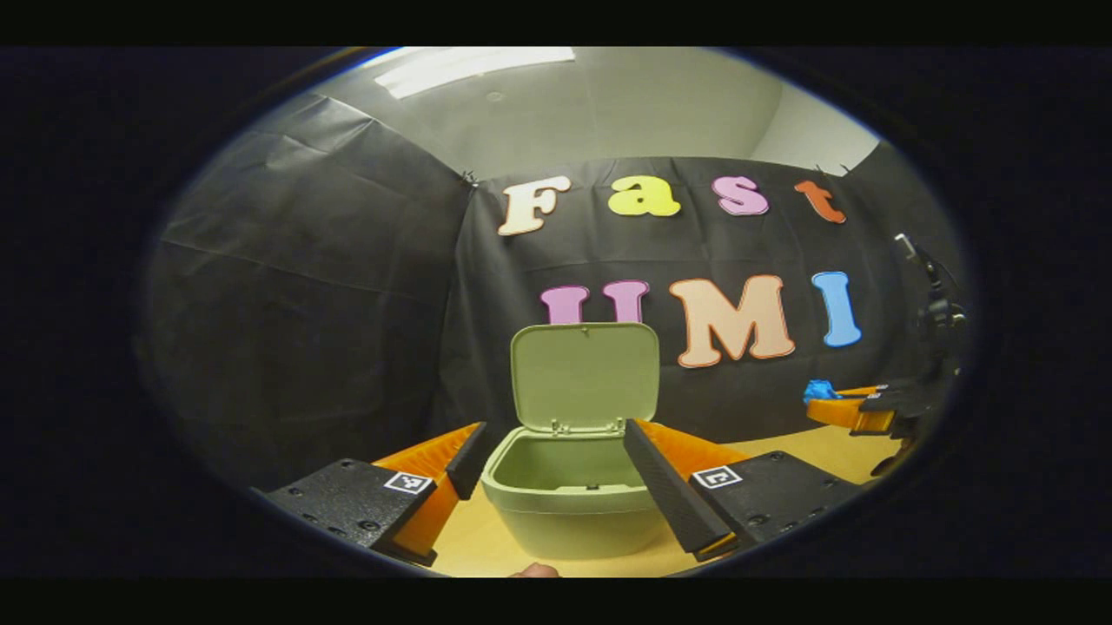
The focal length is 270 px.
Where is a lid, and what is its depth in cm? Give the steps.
Position in the image: (585, 365)
Opposite edges: (512, 379), (659, 376)
Apparent size = √((659 − 512)² + (379 − 376)²) = 147 px
Physical size ≈ 19.3 cm
Distance from the camera = focal length × physical size ÷ apparent size = 270 × 19.3 ÷ 147 = 35.4 cm
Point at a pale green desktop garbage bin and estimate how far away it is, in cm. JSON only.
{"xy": [573, 476], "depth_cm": 34.1}
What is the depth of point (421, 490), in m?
0.064
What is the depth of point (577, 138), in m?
1.374
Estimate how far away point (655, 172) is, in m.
0.813
